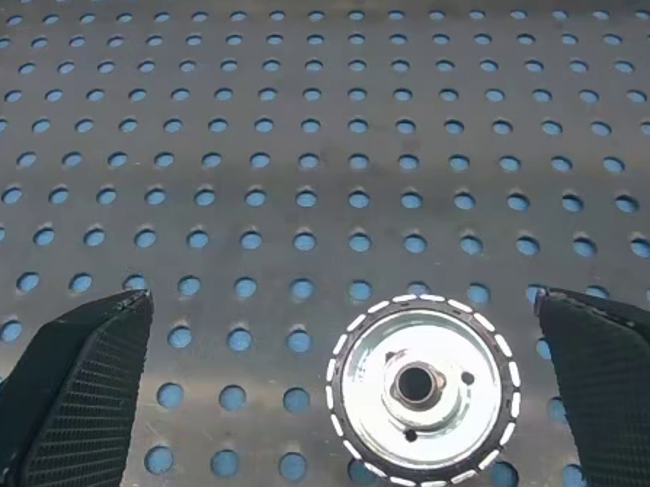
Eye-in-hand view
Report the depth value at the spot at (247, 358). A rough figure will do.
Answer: The spot at (247, 358) sits about 20 cm away.
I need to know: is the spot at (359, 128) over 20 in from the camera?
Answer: No.
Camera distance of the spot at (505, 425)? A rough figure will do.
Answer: Its depth is about 17 cm.
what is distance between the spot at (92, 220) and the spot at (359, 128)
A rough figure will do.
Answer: Around 12 cm, point to point.
